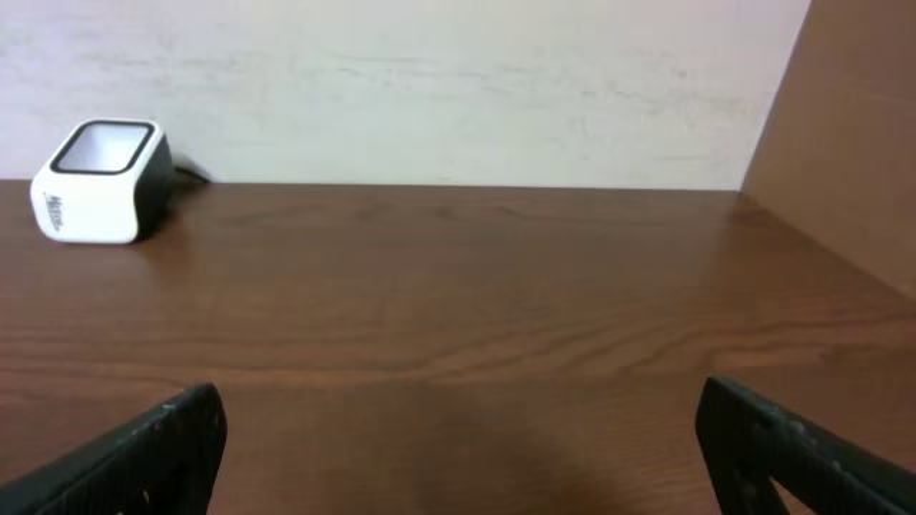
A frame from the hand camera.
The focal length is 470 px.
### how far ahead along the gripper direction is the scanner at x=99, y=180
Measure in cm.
32.0

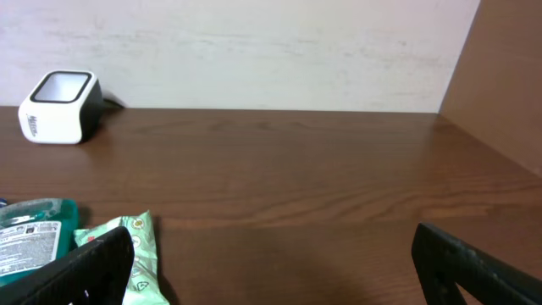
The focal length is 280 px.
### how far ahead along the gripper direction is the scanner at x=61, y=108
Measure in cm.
32.0

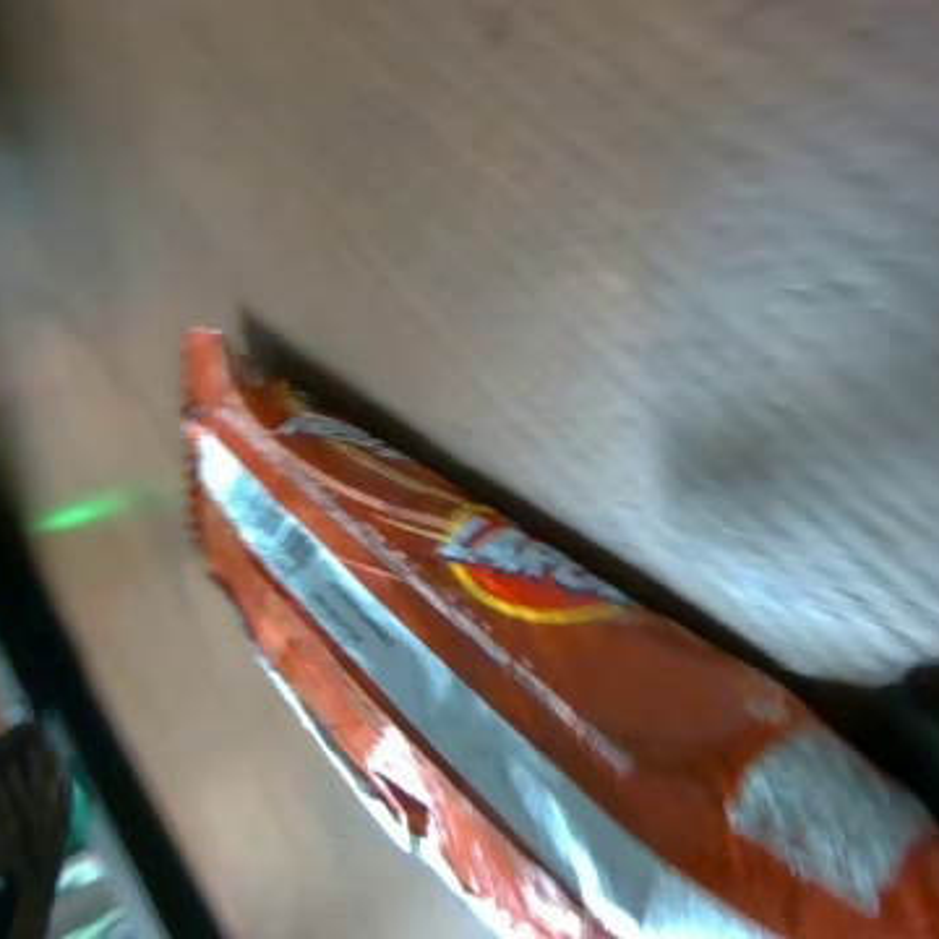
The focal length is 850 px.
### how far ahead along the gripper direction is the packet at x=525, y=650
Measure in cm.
2.0

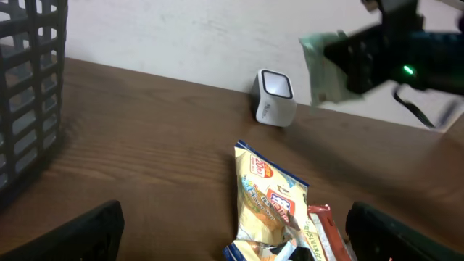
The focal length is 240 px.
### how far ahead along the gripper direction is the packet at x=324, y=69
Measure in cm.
28.3

